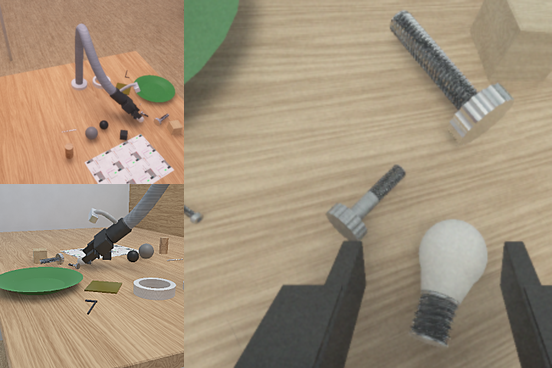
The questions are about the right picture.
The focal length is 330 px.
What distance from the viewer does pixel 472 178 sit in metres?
0.178

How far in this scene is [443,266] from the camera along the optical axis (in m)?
0.131

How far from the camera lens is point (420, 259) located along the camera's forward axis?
0.142 meters

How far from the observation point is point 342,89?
191mm

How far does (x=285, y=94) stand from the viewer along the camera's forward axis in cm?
18.6

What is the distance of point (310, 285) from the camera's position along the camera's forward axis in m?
0.104

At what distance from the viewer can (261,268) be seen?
151mm

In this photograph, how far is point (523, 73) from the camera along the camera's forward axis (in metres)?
0.204

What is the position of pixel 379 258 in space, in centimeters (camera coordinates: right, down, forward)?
(0.7, 3.4, 15.6)

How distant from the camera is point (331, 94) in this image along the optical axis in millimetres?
189
